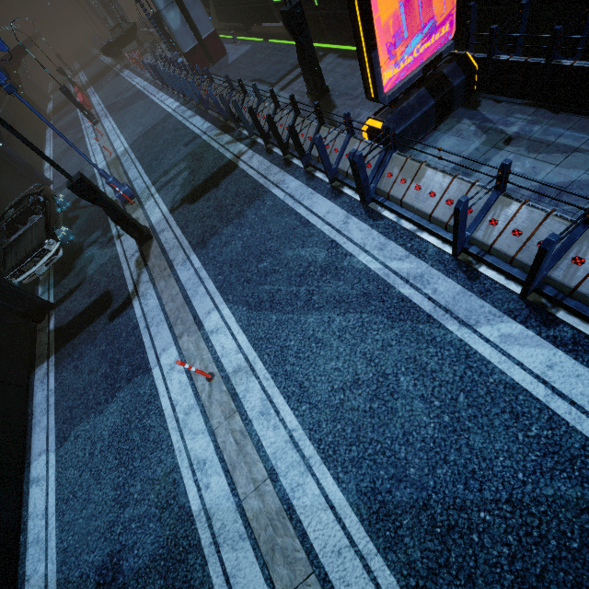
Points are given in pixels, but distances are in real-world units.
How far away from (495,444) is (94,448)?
736 cm

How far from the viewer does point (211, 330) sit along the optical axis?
664 centimetres

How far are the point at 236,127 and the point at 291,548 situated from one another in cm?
1231

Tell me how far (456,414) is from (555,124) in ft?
19.7

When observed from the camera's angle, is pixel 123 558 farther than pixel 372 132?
No

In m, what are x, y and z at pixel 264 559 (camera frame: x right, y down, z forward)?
(-0.41, 3.65, 4.06)

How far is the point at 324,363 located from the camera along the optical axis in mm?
5164

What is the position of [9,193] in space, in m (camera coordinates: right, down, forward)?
(-14.02, -4.96, 14.50)

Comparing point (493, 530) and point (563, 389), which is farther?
point (563, 389)

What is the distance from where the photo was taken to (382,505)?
3867 millimetres

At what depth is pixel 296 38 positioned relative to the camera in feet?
29.1

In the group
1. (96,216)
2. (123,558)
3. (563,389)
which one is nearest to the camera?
(563,389)

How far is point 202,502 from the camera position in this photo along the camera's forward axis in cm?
480

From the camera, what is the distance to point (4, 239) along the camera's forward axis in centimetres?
1061

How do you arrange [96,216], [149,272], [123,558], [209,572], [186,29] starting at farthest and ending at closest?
[186,29] > [96,216] > [149,272] > [123,558] > [209,572]

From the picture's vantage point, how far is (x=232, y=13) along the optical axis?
16.4m

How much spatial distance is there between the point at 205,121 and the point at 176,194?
187 inches

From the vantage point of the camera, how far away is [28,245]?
9.44 meters

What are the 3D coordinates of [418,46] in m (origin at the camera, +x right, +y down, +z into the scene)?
(3.83, -7.67, 9.10)

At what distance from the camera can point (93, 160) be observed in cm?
1666

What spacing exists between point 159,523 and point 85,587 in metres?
1.58

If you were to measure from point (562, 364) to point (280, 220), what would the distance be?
6.09 metres
